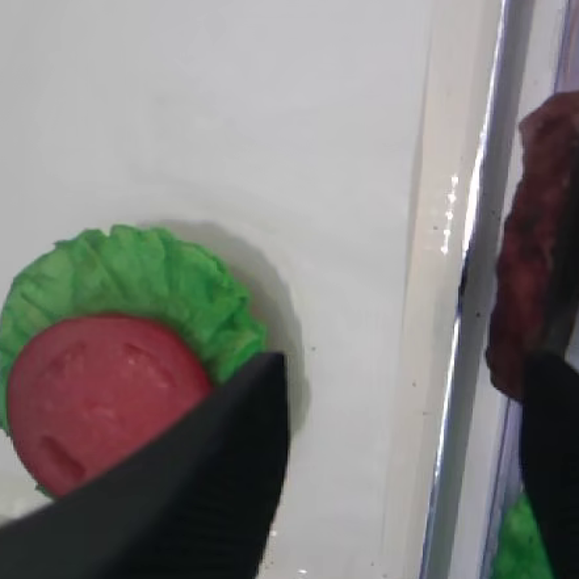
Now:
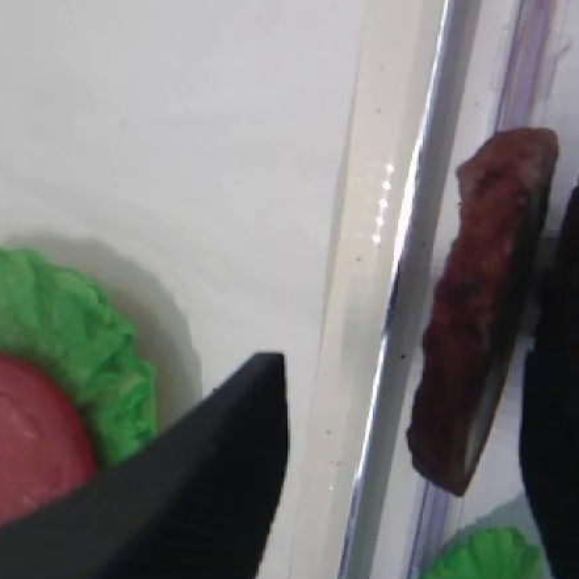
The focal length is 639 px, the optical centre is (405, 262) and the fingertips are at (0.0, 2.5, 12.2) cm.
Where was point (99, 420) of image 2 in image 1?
[219, 373]
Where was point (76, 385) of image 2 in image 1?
[201, 343]
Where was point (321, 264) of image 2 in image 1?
[401, 235]
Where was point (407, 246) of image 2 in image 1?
[478, 215]
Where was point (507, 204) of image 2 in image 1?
[563, 147]
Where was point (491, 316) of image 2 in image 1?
[553, 241]
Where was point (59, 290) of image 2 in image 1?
[185, 262]
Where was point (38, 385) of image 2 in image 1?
[170, 343]
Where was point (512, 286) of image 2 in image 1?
[572, 218]
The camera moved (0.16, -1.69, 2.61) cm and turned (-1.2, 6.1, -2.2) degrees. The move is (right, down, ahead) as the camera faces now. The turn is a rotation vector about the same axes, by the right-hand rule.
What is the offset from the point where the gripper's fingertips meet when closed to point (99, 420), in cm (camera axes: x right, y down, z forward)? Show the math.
In image 1: (219, 373)
Lens distortion: small
Without the rotation = (219, 373) rotated by (1.2, -6.1, 2.2) degrees = (139, 354)
Shift in y = 354 - 420 = -66 px
Pixels from centre = 354 - 262 = 92 px
Depth = (focal length * move down - pixels from centre * move ahead) / shift = (639 * (-1.69) - 92 * 2.61) / (-66) = (-1079.91 - 240.12) / (-66) = -1320.03 / (-66) = 20.0 cm
Right of the camera = (x - centre x) * depth / focal length = (99 - 405) * 20.0 / 639 = -9.6 cm
Down from the camera = (y - centre y) * depth / focal length = (420 - 262) * 20.0 / 639 = 4.9 cm
From the fingertips = (right, down, depth) - fingertips = (-9.6, 4.9, 20.0) - (0.0, 2.5, 12.2) = (-9.6, 2.4, 7.8) cm
If I closed now, would that point be between the fingertips? no
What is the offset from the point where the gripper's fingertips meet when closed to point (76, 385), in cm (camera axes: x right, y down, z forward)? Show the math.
In image 1: (201, 343)
Lens distortion: small
Without the rotation = (201, 343) rotated by (1.2, -6.1, 2.2) degrees = (121, 323)
Shift in y = 323 - 385 = -62 px
Pixels from centre = 323 - 262 = 61 px
Depth = (focal length * move down - pixels from centre * move ahead) / shift = (639 * (-1.69) - 61 * 2.61) / (-62) = (-1079.91 - 159.21) / (-62) = -1239.12 / (-62) = 20.0 cm
Right of the camera = (x - centre x) * depth / focal length = (76 - 405) * 20.0 / 639 = -10.3 cm
Down from the camera = (y - centre y) * depth / focal length = (385 - 262) * 20.0 / 639 = 3.8 cm
From the fingertips = (right, down, depth) - fingertips = (-10.3, 3.8, 20.0) - (0.0, 2.5, 12.2) = (-10.3, 1.3, 7.8) cm
If I closed now, would that point be between the fingertips? no
